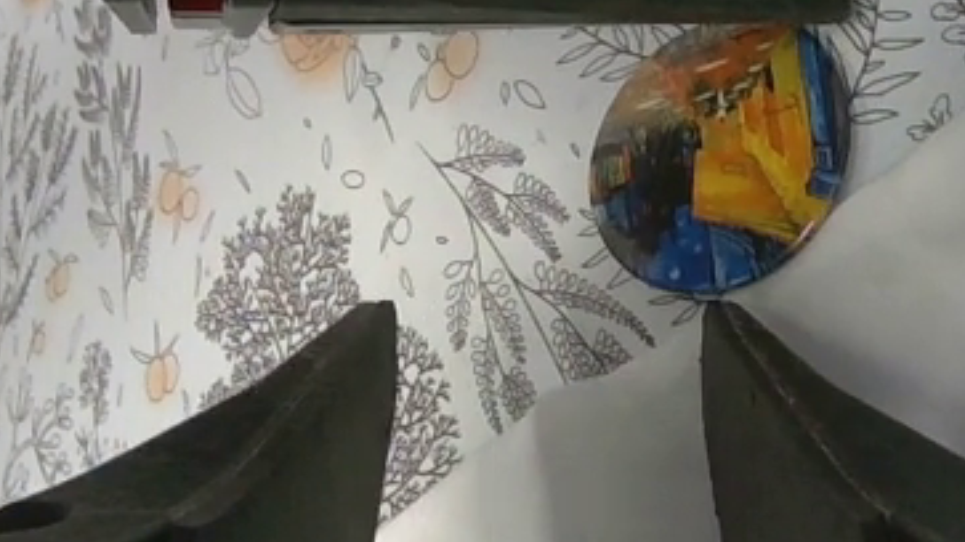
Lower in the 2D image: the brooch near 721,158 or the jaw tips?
The jaw tips
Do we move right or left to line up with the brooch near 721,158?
Right
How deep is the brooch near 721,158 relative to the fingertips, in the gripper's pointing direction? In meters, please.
0.024 m
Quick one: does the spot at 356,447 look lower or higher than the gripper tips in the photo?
Lower
